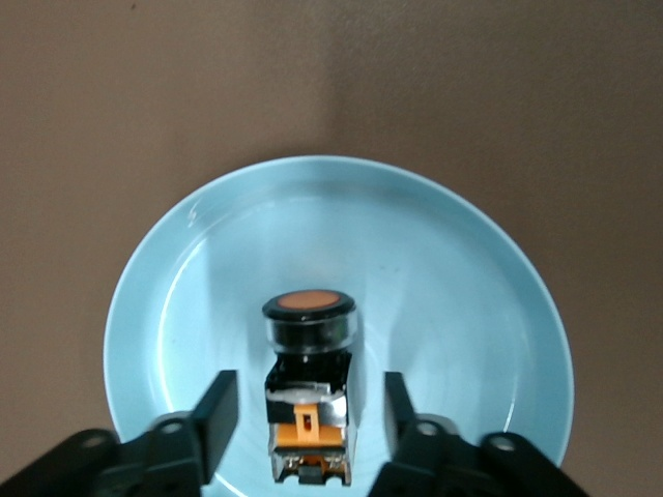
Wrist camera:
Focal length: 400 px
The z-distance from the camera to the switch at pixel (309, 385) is 136 mm.
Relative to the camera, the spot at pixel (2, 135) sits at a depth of 176 mm.
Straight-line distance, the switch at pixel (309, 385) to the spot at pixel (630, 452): 140 mm.
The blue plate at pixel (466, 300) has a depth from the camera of 157 mm.
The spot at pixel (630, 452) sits 165 mm from the camera.
